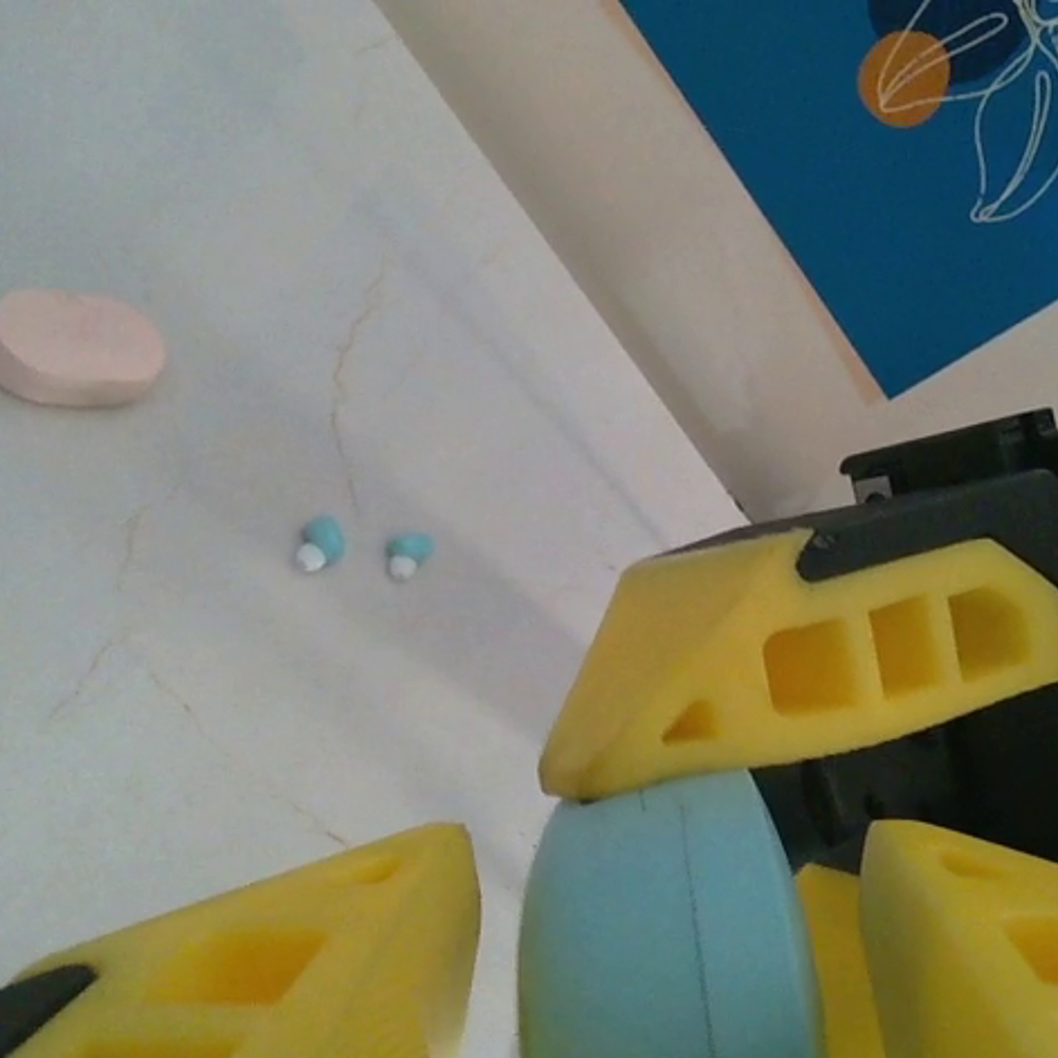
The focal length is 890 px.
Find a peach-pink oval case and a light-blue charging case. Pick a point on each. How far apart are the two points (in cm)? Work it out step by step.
Peach-pink oval case: at (75, 349), depth ≈ 33.3 cm
Light-blue charging case: at (654, 944), depth ≈ 7.5 cm
Offset across the image ≈ 24.5 cm
Depth offset = 33.3 - 7.5 = 25.8 cm
Distance = √(offset across the image² + depth offset²) = √(24.5² + 25.8²) = 35.6 cm
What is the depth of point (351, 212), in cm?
52.0
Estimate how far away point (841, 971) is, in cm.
11.4
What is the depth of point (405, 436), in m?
0.470
